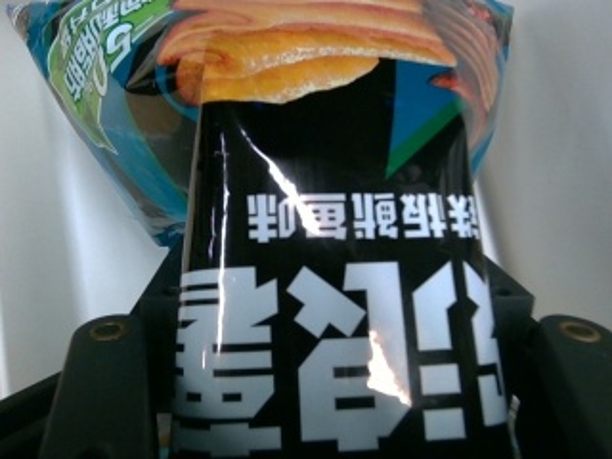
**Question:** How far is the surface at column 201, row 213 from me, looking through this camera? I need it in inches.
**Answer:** 2.7 in

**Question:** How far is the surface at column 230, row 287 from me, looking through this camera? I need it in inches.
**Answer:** 2.5 in

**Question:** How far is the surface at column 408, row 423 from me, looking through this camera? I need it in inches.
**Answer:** 2.5 in

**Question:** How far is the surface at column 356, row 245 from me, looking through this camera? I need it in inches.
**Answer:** 2.6 in

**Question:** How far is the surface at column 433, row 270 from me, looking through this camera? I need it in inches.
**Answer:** 2.7 in

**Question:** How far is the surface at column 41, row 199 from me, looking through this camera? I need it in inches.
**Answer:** 5.9 in

